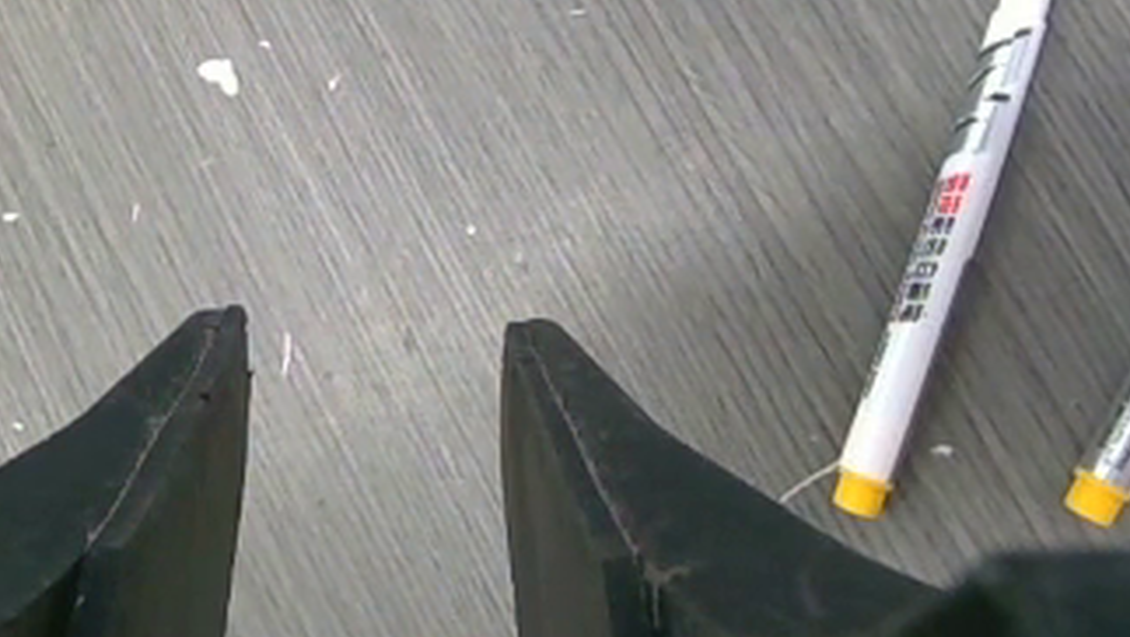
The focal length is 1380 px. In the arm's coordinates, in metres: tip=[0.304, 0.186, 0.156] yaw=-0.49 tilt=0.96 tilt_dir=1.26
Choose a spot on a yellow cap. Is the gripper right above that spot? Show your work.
Yellow cap: pixel (865, 495)
Where the gripper would land: (553, 310)
Offset right in the picture ≈ 0.060 m
Offset up in the picture ≈ -0.035 m
Picture right, in the arm's axes = (cos(yaw), sin(yaw)) = (cos(-0.49), sin(-0.49)) = (0.882, -0.471)
Picture up, in the arm's axes = (-sin(yaw), cos(yaw)) = (0.471, 0.882)
Move = offset right × picture right + offset up × picture up = 0.060 × (0.882, -0.471) + (-0.035) × (0.471, 0.882) = (0.036, -0.059) m
New position = tip + move = (0.304, 0.186) + (0.036, -0.059) = (0.340, 0.127) m
Length of the move = √(0.036² + (-0.059)²) = 0.069 m
Lined up (within 0.02 m)? 0.069 ≥ 0.02, so no
